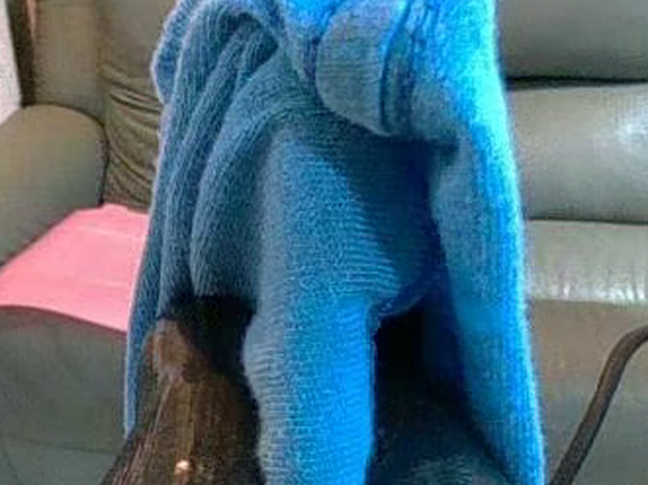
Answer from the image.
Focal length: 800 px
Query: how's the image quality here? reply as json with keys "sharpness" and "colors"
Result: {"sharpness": "a bit soft", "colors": "vivid"}
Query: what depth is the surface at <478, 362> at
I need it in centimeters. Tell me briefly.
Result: Roughly 7.1 cm from the viewpoint.
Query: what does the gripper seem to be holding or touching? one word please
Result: fabric
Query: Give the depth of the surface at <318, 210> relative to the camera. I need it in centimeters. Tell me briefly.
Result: Around 6.6 cm.
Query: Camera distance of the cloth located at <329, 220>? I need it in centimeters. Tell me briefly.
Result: 6.6 cm or so.
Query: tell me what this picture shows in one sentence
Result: a blue knitted garment or cloth hangs bunched up in front of a greyish leather-look sofa with something pink lying on the seat at the left, and dark gripper parts show at the bottom.
